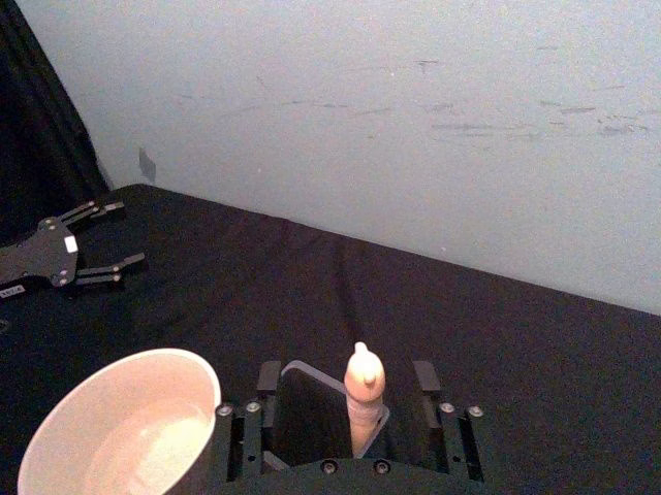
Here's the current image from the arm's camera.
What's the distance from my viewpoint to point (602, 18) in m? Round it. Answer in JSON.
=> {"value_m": 0.28}
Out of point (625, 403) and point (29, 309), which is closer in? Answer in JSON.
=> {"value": "point (625, 403)"}
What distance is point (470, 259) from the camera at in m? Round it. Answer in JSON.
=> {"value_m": 0.46}
